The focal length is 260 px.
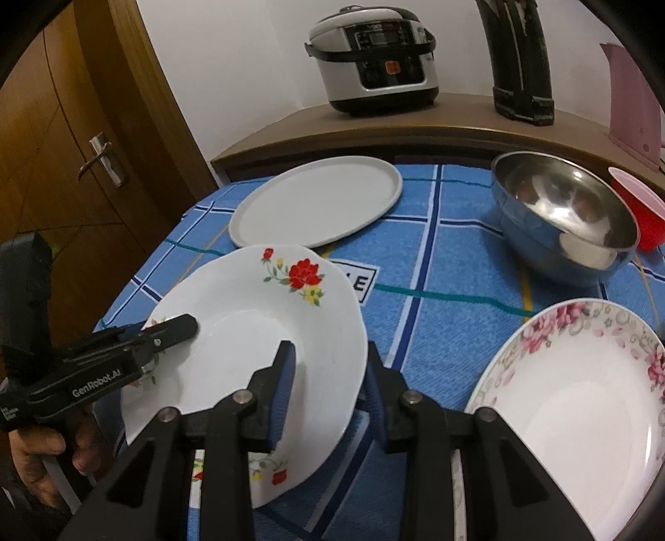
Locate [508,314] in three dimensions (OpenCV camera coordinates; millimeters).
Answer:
(111, 18, 123)

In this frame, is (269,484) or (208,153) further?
(208,153)

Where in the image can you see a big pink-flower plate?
(582,408)

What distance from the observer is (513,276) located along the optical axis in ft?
0.45

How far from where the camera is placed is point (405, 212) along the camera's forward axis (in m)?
0.22

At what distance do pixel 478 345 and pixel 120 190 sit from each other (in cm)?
72.2

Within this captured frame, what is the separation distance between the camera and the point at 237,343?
0.17 metres

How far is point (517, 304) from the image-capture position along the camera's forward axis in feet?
0.41

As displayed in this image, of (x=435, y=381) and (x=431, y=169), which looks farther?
(x=431, y=169)

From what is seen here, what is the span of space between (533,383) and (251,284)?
7.47 inches

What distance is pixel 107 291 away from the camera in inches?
17.93

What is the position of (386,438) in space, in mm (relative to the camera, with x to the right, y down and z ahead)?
(19, 47, 66)

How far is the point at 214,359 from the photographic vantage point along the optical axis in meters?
0.16

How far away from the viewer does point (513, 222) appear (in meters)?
0.12

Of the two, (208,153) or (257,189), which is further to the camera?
(208,153)

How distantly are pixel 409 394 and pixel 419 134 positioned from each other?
31.4cm

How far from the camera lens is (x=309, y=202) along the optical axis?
0.27 metres

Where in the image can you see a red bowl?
(636,207)

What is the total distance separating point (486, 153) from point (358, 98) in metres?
0.21
